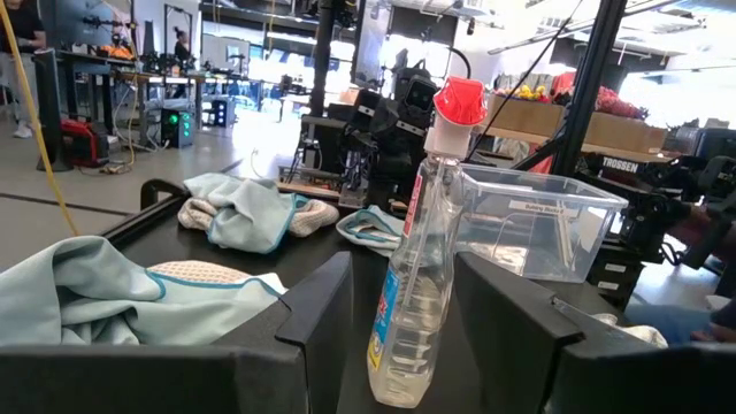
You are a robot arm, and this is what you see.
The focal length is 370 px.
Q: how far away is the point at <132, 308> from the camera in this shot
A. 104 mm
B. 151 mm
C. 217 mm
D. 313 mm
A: D. 313 mm
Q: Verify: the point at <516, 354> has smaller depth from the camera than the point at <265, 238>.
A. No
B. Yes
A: B. Yes
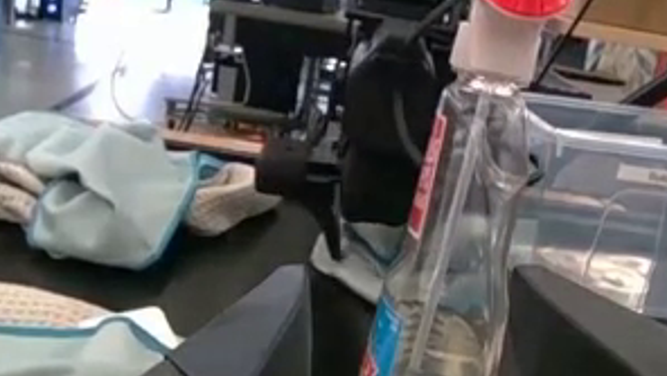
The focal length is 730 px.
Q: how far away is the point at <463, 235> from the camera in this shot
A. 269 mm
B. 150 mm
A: A. 269 mm
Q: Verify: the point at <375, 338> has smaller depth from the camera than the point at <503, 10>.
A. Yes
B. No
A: B. No
